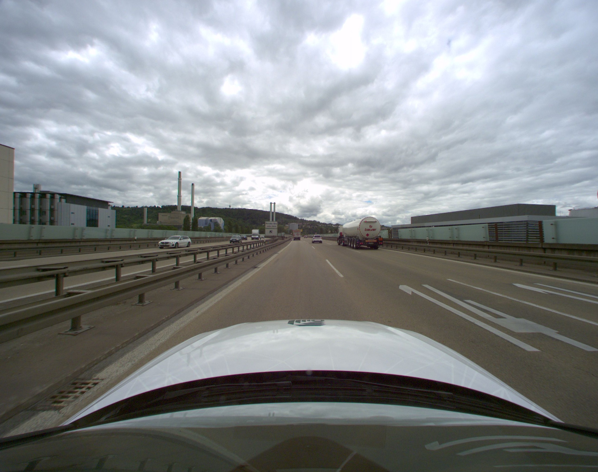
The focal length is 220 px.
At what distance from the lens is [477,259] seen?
40.8 feet

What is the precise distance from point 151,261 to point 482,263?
1449cm

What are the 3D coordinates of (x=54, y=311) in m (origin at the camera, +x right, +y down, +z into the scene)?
(-3.10, 0.95, 2.79)

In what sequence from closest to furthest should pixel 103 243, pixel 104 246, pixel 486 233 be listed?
pixel 486 233 → pixel 104 246 → pixel 103 243

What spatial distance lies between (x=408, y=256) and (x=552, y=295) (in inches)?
395

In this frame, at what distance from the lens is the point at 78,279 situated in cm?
671

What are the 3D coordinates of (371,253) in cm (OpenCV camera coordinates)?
(564, 152, 1852)

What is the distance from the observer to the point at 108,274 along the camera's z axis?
7.47 m

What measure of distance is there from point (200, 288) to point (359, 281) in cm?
478

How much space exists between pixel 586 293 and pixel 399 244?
16549 millimetres

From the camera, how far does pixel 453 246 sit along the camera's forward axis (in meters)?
14.2

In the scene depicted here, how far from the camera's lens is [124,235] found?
24.0 metres

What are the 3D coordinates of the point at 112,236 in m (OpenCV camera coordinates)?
(-18.89, 0.18, 22.11)

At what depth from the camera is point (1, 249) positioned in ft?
42.9

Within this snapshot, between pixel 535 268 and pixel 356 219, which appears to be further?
pixel 356 219

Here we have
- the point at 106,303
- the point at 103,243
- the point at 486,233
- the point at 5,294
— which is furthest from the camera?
the point at 103,243

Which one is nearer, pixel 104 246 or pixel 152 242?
pixel 104 246

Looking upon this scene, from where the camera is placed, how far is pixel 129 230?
24.4 meters

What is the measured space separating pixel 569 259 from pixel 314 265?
969 centimetres

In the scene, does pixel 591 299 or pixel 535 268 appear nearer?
pixel 591 299

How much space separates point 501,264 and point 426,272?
473cm

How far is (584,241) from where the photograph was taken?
8.62 m

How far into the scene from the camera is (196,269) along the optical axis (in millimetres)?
6471
